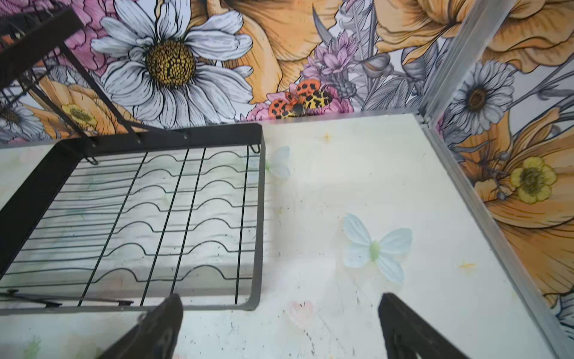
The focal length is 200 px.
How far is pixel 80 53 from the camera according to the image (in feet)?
1.257

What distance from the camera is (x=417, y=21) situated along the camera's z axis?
36.0cm

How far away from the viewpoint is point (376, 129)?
0.437m

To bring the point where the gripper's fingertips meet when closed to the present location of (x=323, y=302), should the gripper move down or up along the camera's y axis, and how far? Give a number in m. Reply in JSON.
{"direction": "down", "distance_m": 0.092}

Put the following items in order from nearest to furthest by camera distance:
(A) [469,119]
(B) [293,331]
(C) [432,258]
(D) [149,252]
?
(B) [293,331] < (C) [432,258] < (D) [149,252] < (A) [469,119]

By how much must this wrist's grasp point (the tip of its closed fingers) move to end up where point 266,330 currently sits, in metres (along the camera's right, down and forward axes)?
(-0.018, 0.120, 0.168)

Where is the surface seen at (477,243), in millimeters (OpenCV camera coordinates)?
(293, 74, 299)

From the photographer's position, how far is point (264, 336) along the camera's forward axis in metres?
0.259

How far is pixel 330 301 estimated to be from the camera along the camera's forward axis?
27.4 cm

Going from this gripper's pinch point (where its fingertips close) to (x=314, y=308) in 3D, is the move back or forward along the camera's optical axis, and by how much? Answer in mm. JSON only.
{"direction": "forward", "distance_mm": 177}

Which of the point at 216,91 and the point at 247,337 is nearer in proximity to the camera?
the point at 247,337

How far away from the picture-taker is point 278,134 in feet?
1.488

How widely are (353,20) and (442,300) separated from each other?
434 mm

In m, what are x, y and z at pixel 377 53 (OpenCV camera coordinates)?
(0.191, -0.254, 0.399)

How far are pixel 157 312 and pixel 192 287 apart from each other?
247mm

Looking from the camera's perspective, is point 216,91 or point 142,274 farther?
point 216,91

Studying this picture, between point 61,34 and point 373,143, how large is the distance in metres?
0.480

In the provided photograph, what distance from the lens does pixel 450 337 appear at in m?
0.244

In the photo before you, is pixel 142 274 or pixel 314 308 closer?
pixel 314 308

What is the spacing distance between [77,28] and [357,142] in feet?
1.473

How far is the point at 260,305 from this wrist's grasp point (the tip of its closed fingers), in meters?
0.211

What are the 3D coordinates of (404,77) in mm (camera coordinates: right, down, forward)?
(269, -231, 439)

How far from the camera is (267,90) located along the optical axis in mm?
451

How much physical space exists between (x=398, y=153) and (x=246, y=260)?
34.6 centimetres

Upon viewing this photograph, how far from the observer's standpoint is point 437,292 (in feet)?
0.885

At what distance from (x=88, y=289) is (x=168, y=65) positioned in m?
0.394

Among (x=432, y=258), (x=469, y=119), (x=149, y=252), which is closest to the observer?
(x=432, y=258)
